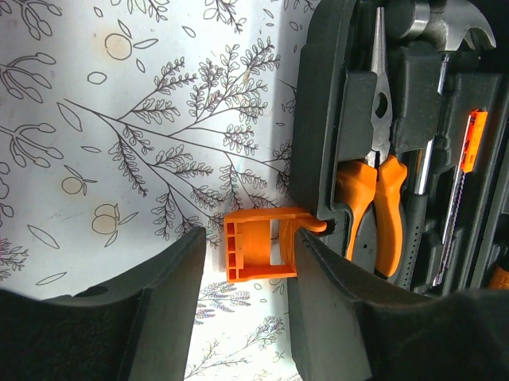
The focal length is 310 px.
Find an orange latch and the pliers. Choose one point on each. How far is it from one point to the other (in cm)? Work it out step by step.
Orange latch: pixel (246, 226), depth ≈ 15.5 cm
Pliers: pixel (375, 180), depth ≈ 16.1 cm
Offset in the image plane ≈ 7.1 cm
Depth offset = 16.1 - 15.5 = 0.6 cm
Straight-line distance = √(offset in the image plane² + depth offset²) = √(7.1² + 0.6²) = 7.1 cm
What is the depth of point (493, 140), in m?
0.193
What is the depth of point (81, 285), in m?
0.130
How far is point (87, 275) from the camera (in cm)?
13.0
